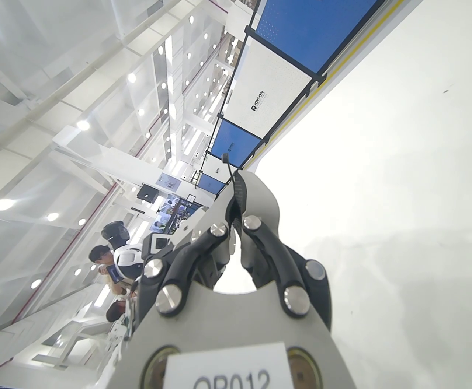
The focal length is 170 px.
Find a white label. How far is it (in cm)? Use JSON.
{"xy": [261, 366], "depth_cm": 4.6}
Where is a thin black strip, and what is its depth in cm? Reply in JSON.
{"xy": [249, 32], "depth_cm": 193.7}
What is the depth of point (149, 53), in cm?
428.0
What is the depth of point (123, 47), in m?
4.099
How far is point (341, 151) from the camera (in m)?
0.272
